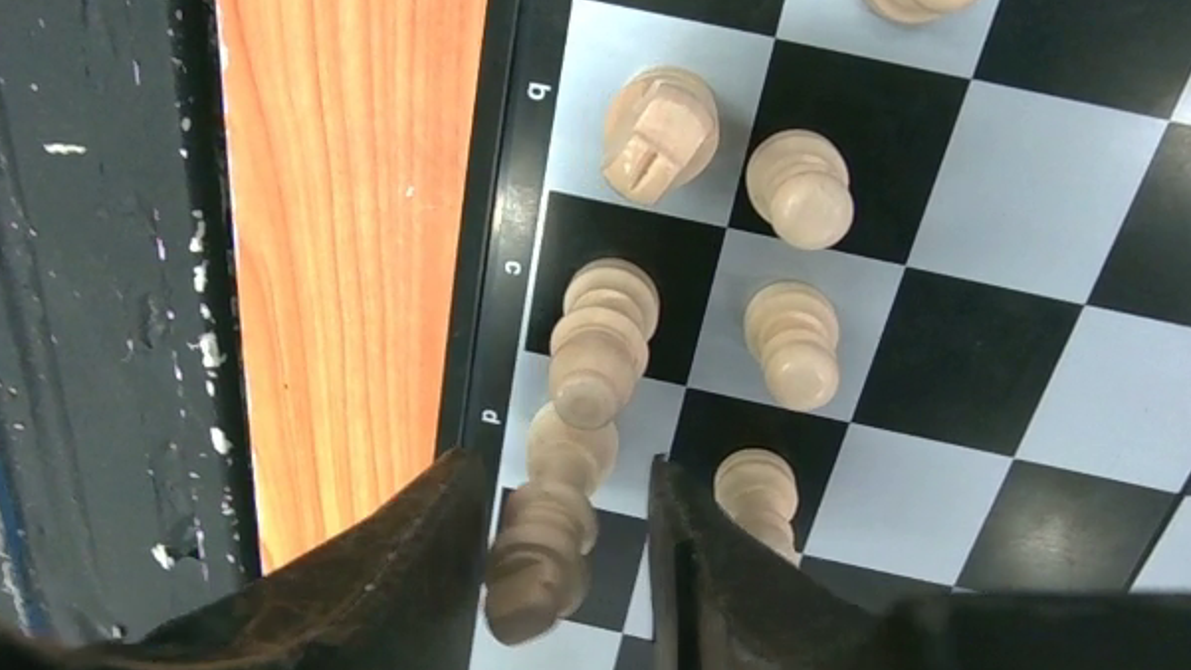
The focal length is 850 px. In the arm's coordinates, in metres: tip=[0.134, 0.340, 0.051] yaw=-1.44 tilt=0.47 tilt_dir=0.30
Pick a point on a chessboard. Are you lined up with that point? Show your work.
Chessboard: at (1126, 276)
Where the gripper would land: (562, 472)
Offset right in the picture: about 0.094 m
Offset up in the picture: about 0.033 m
Picture right, in the arm's axes = (cos(yaw), sin(yaw)) = (cos(-1.44), sin(-1.44)) = (0.130, -0.991)
Picture up, in the arm's axes = (-sin(yaw), cos(yaw)) = (0.991, 0.130)
Move = offset right * picture right + offset up * picture up = 0.094 * (0.130, -0.991) + 0.033 * (0.991, 0.130) = (0.045, -0.089) m
Target = tip + move = (0.134, 0.340) + (0.045, -0.089) = (0.179, 0.251) m
Length of the move = sqrt(0.045^2 + (-0.089)^2) = 0.100 m
Lined up (within 0.02 m)? 0.100 >= 0.02, so no
